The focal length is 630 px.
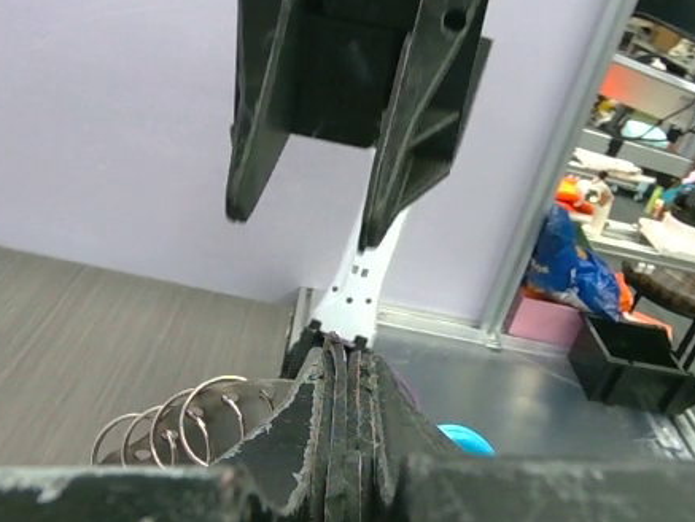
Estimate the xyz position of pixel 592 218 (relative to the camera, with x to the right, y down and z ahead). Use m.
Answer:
(0.543, -0.093, 1.373)

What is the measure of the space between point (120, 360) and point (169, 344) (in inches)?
2.58

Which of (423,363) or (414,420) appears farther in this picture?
(423,363)

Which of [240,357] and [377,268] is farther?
[240,357]

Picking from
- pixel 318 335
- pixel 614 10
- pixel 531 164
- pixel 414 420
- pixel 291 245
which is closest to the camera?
pixel 414 420

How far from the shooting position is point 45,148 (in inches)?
33.07

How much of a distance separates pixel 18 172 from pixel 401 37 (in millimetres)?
770

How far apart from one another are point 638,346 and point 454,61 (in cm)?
81.9

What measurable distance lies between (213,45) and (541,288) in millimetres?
558

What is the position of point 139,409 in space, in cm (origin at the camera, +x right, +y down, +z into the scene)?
(-22.2, 15.9, 66.2)

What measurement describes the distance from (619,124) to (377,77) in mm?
812

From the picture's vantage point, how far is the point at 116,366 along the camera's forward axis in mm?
715

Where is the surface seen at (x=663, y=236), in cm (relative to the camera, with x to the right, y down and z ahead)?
(70.5, -5.5, 137.1)

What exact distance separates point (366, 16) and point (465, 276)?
718mm

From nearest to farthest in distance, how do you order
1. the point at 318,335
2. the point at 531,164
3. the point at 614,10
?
the point at 318,335 < the point at 614,10 < the point at 531,164

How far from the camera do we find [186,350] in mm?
765

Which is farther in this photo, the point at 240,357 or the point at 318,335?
the point at 240,357

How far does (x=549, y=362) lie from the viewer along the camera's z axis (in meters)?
0.920

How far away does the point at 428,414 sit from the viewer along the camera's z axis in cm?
75.9

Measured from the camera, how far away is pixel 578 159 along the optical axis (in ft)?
4.447

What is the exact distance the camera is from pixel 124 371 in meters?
0.710

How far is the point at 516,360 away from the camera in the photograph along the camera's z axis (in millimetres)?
906

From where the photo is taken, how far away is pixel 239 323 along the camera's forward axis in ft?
2.758
